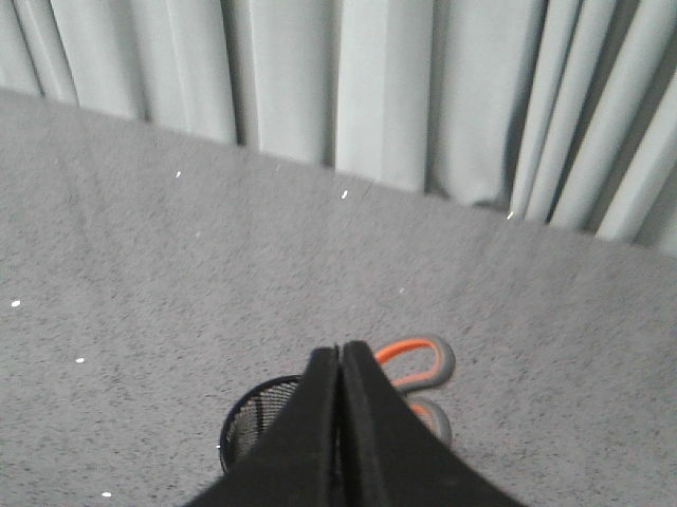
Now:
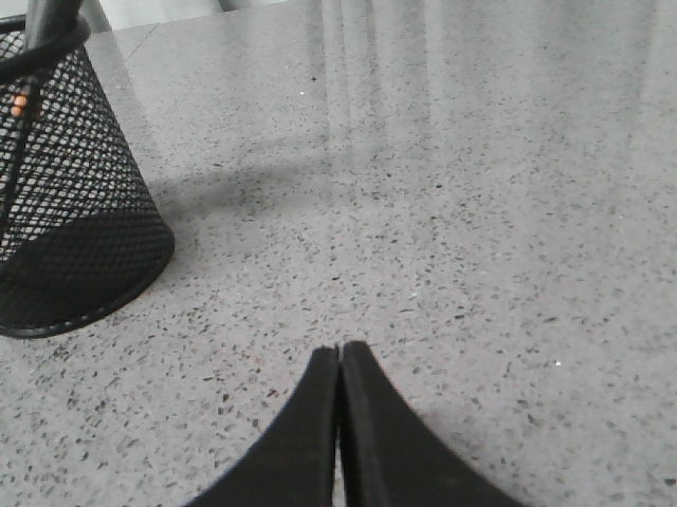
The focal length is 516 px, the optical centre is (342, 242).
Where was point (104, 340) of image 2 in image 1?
out of view
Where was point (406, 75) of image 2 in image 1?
[548, 401]
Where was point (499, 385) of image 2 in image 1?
out of view
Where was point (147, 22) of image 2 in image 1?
[363, 175]
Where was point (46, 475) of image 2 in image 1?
out of view
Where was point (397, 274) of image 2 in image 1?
out of view
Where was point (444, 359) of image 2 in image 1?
out of view
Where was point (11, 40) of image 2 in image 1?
hidden
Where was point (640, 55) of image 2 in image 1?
out of view
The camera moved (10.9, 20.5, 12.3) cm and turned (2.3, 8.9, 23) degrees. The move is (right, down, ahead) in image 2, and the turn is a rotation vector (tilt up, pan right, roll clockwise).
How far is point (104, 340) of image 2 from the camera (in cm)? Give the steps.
Match in image 1: out of view, so can't triangulate
Depth by eye ≈ 19.7 cm
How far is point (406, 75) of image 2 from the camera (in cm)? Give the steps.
Match in image 1: (548, 401)
Lens distortion: small
With the camera's turn undone = (548, 401) rotated by (-2.3, -8.9, -23) degrees = (510, 340)
Shift in y = 340 − 75 = 265 px
Pixels from centre = 340 − 242 = 98 px
Depth = (focal length × move down − pixels from centre × move ahead) / shift = (516 × 20.5 − 98 × 12.3) / 265 = (10578 − 1205.4) / 265 = 9372.6 / 265 = 35.4 cm
